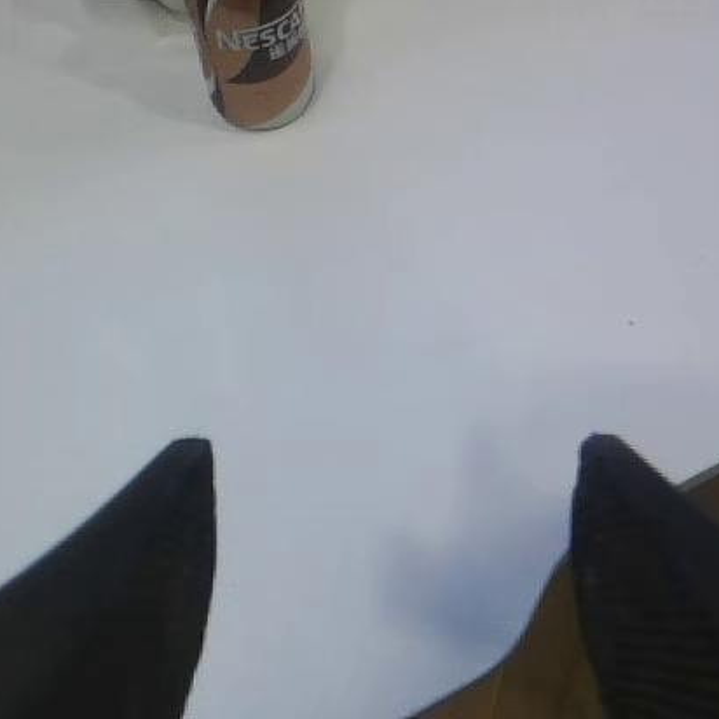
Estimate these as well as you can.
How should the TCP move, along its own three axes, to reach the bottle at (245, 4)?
6.6 centimetres to the left / 4.6 centimetres up / 31.6 centimetres forward.
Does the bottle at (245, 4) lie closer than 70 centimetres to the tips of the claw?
Yep.
